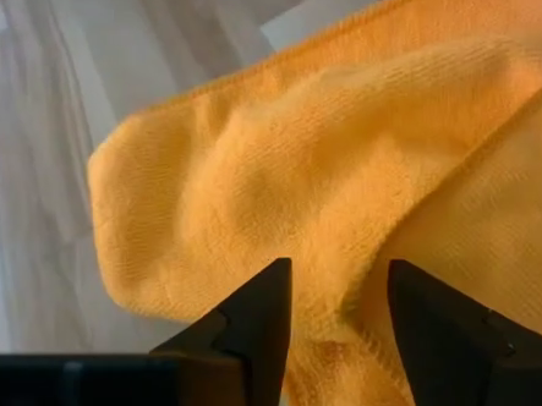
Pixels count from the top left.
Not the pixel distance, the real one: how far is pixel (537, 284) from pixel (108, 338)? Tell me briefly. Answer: roughly 164 millimeters
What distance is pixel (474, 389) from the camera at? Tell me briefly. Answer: Depth: 59 millimeters.
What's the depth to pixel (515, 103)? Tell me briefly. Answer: 129 millimeters, roughly.
